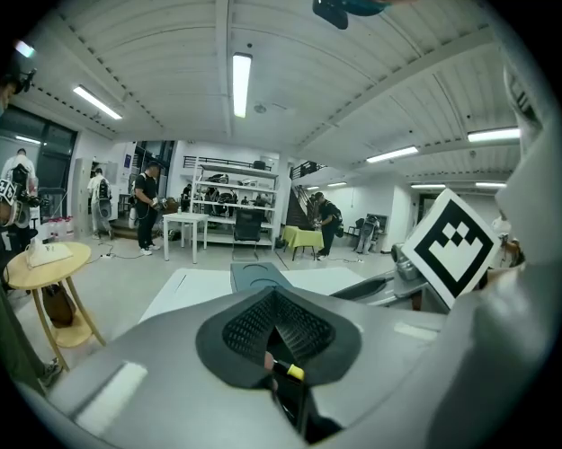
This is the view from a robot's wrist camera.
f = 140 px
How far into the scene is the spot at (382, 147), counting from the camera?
2.68 metres

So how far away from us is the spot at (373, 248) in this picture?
4.29 metres

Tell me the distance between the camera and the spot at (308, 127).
2.57 metres

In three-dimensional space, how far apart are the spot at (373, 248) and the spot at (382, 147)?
3.26 metres

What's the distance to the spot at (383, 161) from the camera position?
3.31 metres

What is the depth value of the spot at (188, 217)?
1.92 metres

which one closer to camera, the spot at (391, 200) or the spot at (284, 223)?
The spot at (391, 200)

